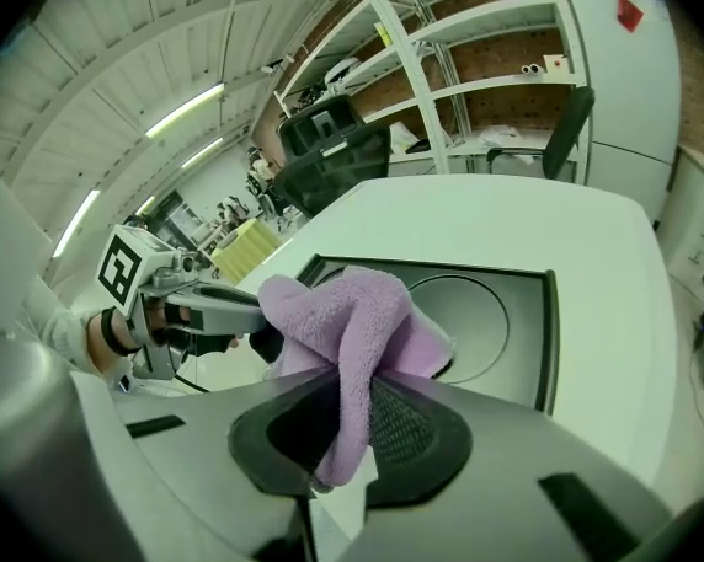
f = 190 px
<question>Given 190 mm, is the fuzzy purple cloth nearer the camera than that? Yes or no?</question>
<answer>Yes</answer>
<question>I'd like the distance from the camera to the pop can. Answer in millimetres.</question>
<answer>I don't see a pop can.</answer>
